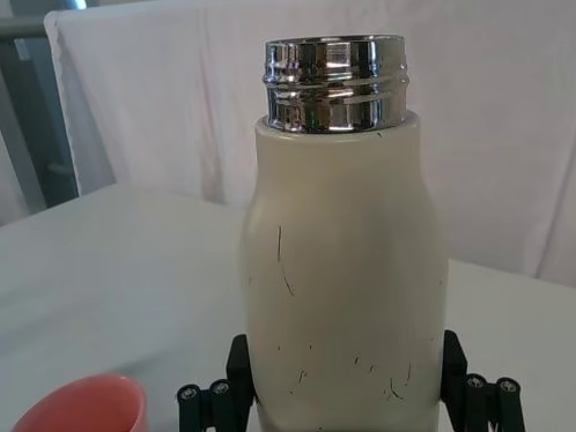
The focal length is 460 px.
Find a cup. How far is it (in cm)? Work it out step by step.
Pixel: (74, 424)
Edge pixels: (17, 422), (147, 422)
Span in pixels = 147 - 17 = 130 px
Physical span ~ 7.0 cm
Depth = focal length * physical span / span in pixels = 460 * 7.0 / 130 = 24.8 cm
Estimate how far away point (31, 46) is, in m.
1.045
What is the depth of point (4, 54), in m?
1.080
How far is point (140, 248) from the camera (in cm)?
60.1
